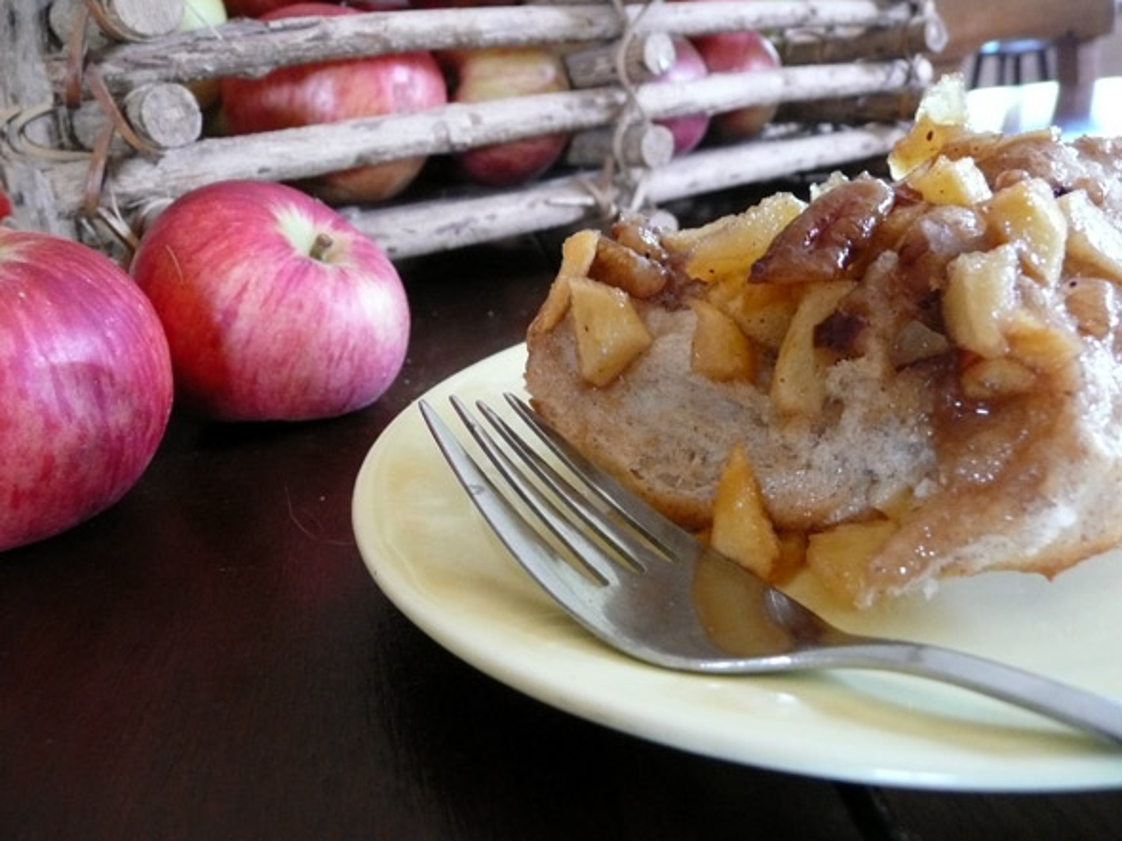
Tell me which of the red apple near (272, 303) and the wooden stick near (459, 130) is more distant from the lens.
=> wooden stick
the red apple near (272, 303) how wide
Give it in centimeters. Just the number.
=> 6.9
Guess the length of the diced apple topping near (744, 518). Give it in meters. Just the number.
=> 0.023
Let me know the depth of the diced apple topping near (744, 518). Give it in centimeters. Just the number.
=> 28.5
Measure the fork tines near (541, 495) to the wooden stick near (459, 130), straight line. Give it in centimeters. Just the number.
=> 22.6
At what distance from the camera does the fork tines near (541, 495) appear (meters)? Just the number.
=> 0.287
